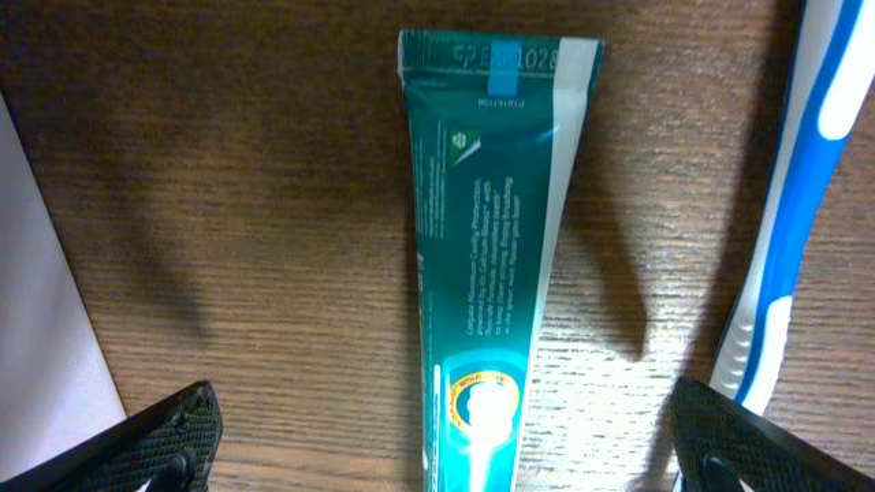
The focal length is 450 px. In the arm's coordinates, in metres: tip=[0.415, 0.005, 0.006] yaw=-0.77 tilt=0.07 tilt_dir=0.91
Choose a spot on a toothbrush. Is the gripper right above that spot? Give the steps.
Toothbrush: at (834, 67)
Going straight down, the gripper lands at: (432, 407)
Offset right in the picture ≈ 0.066 m
Offset up in the picture ≈ 0.068 m
Picture right, in the arm's axes = (cos(yaw), sin(yaw)) = (cos(-0.77), sin(-0.77)) = (0.718, -0.696)
Picture up, in the arm's axes = (-sin(yaw), cos(yaw)) = (0.696, 0.718)
Move = offset right × picture right + offset up × picture up = 0.066 × (0.718, -0.696) + 0.068 × (0.696, 0.718) = (0.095, 0.003) m
Goal = tip + move = (0.415, 0.005) + (0.095, 0.003) = (0.510, 0.008) m
Length of the move = √(0.095² + 0.003²) = 0.095 m
Lined up (within 0.02 m)? 0.095 ≥ 0.02, so no
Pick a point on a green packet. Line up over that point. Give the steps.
Green packet: at (496, 86)
Going straight down, the gripper lands at: (432, 407)
Offset right in the picture ≈ 0.012 m
Offset up in the picture ≈ 0.064 m
Picture right, in the arm's axes = (cos(yaw), sin(yaw)) = (cos(-0.77), sin(-0.77)) = (0.718, -0.696)
Picture up, in the arm's axes = (-sin(yaw), cos(yaw)) = (0.696, 0.718)
Move = offset right × picture right + offset up × picture up = 0.012 × (0.718, -0.696) + 0.064 × (0.696, 0.718) = (0.053, 0.038) m
Goal = tip + move = (0.415, 0.005) + (0.053, 0.038) = (0.468, 0.043) m
Length of the move = √(0.053² + 0.038²) = 0.065 m
Lined up already (within 0.02 m)? 0.065 ≥ 0.02, so no
